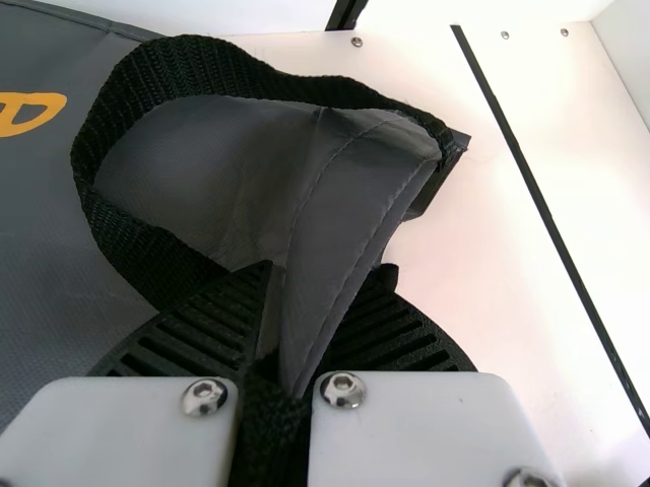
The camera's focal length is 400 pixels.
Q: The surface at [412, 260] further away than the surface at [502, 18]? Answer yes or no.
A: No.
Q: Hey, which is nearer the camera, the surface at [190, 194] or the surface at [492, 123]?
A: The surface at [190, 194].
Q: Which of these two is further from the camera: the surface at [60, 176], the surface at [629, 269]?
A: The surface at [629, 269].
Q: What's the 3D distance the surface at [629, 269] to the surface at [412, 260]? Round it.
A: 31 centimetres.
